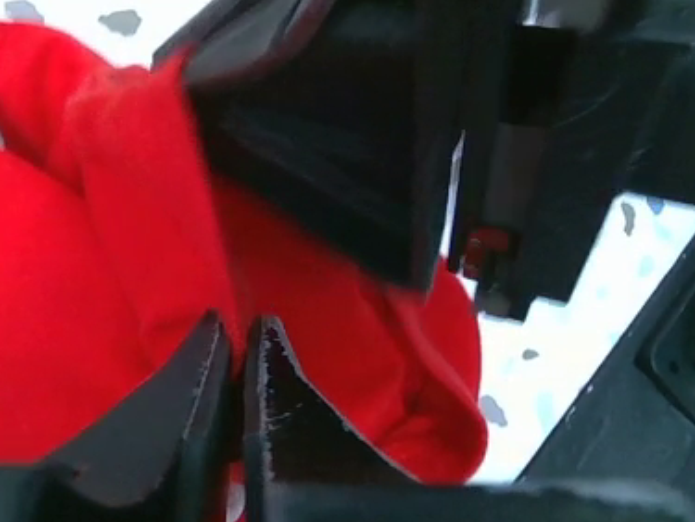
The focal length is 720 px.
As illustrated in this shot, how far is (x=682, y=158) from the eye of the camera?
0.10 metres

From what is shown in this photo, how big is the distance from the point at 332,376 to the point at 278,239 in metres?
0.05

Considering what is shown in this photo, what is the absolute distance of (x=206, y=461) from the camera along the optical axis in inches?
3.21

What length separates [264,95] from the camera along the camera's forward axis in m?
0.14

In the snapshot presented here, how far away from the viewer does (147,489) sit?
6.4cm

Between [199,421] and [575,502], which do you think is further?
[199,421]

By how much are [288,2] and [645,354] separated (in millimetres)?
316

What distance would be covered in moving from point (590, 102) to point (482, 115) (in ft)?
0.06

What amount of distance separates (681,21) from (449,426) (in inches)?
6.93

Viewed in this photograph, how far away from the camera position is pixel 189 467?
0.07 meters

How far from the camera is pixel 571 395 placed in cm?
37.0

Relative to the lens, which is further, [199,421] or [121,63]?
[121,63]

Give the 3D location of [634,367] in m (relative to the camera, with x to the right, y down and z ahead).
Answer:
(0.145, 0.053, 0.385)

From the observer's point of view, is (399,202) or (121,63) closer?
(399,202)

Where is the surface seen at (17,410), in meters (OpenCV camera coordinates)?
(-0.097, 0.044, 0.207)

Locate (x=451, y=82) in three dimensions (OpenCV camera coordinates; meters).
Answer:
(0.014, -0.024, 0.098)

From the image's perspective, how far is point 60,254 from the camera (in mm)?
223

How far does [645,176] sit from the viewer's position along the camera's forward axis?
0.11m

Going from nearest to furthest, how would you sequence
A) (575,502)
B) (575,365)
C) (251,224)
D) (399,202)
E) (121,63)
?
(575,502) → (399,202) → (251,224) → (121,63) → (575,365)

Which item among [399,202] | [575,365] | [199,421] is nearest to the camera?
[199,421]

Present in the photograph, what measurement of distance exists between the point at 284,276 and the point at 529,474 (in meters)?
0.20

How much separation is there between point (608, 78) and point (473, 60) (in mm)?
18

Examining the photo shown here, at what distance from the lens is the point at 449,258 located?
0.14 m
